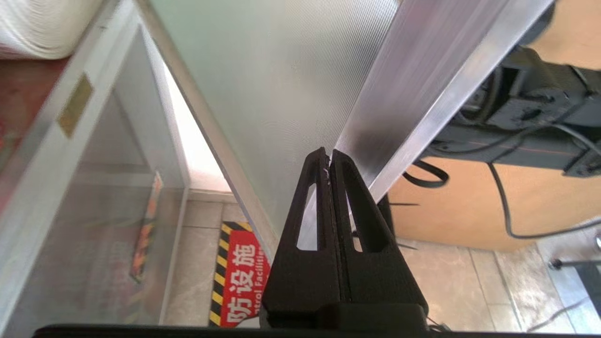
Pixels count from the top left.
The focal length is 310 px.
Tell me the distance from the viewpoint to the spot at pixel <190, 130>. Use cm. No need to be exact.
It's about 91 cm away.
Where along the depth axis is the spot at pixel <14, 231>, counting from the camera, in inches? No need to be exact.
The camera is 12 in from the spot at pixel <14, 231>.
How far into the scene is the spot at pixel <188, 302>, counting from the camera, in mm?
Approximately 1021 mm.
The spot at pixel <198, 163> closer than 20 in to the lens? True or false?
false
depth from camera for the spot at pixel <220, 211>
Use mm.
Its depth is about 1233 mm.
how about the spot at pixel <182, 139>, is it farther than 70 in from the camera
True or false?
false
